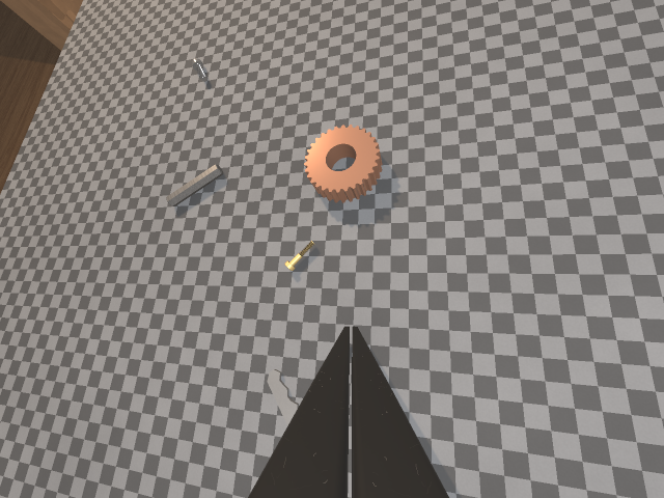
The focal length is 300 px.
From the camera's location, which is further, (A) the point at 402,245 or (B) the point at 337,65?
(B) the point at 337,65

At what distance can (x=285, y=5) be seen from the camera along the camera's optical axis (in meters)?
0.225

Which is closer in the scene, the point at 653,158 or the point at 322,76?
the point at 653,158

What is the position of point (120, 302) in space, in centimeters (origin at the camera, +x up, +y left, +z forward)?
(-3.3, 12.9, 18.3)

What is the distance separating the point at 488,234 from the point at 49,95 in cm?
38.5

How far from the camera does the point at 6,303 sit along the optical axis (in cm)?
21.0

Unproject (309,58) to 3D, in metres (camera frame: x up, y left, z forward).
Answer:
(0.128, 0.015, 0.202)

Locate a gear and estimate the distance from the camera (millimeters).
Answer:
[337,150], 164 millimeters

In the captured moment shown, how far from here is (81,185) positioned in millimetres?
226

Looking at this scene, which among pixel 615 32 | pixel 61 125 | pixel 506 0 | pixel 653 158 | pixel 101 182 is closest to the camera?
pixel 653 158

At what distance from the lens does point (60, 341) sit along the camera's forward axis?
0.612 feet

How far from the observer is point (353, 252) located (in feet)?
0.501

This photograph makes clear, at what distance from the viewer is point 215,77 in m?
0.222

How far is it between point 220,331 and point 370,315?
81 mm

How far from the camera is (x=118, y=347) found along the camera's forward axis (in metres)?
0.174

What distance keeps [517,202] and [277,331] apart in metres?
0.130

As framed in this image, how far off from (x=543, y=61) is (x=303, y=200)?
0.145m

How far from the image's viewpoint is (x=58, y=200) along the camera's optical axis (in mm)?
228

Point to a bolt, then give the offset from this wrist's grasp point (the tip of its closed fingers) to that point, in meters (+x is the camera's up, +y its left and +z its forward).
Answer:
[298,256], offset (0.036, 0.026, 0.018)
